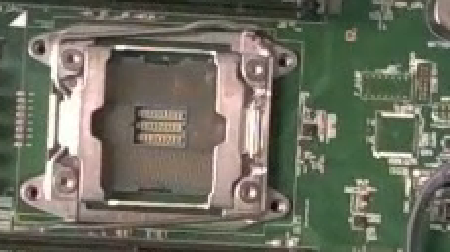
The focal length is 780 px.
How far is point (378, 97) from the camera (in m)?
0.301
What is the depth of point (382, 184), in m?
0.301
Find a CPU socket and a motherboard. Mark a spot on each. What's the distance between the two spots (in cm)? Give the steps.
CPU socket: pixel (160, 115), depth ≈ 29.8 cm
Motherboard: pixel (111, 136), depth ≈ 29.7 cm
Offset across the image ≈ 2.1 cm
Depth offset = 29.8 − 29.7 = 0.1 cm
Straight-line distance = √(offset across the image² + depth offset²) = √(2.1² + 0.1²) = 2.1 cm
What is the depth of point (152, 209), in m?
0.297
